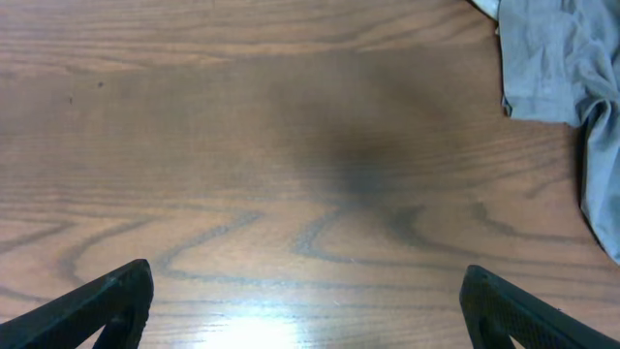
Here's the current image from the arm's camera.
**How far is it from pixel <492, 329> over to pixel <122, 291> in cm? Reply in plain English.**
I'd say 9.5cm.

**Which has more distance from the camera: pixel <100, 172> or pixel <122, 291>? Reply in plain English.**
Pixel <100, 172> is farther.

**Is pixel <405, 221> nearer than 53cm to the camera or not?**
yes

